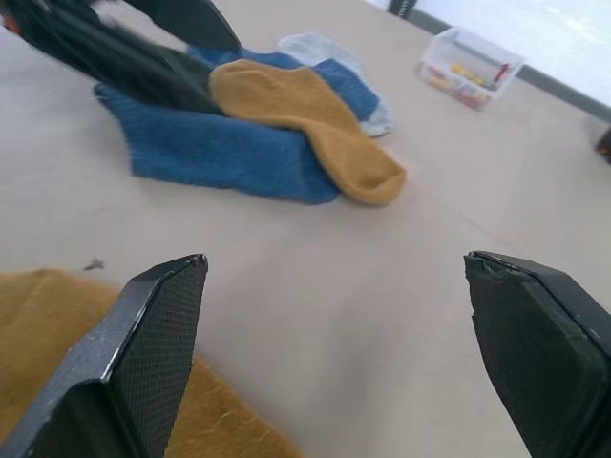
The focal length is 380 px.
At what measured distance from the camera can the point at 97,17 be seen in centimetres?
17.7

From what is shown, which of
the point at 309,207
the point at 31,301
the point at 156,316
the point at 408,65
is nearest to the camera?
the point at 156,316

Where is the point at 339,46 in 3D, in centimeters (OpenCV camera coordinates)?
(4.6, -21.0, 42.7)

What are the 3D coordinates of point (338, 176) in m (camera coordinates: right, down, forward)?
(0.027, -0.036, 0.258)

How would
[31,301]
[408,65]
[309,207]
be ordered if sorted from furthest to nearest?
[408,65] → [309,207] → [31,301]

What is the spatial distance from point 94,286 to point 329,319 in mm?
112

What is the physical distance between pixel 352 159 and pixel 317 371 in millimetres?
158

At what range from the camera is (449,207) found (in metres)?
0.293

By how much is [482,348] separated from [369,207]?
0.611 ft

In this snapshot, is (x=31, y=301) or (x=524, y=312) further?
(x=31, y=301)

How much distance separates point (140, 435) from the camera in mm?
62

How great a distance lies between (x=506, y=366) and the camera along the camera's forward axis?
0.077 meters

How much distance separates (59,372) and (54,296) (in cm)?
10.9

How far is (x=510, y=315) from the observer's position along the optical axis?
2.98 inches

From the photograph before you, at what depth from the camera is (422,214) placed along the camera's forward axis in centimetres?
27.9

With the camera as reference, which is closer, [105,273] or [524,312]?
[524,312]

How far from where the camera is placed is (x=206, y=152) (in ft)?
0.797

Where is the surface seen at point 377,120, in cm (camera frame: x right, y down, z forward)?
(7.1, -9.9, 33.9)

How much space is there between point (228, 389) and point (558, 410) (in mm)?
119

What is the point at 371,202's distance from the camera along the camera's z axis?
261mm

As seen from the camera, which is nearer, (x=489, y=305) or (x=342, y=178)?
(x=489, y=305)

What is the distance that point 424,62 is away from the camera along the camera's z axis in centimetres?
45.7

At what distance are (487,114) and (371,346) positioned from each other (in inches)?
14.42
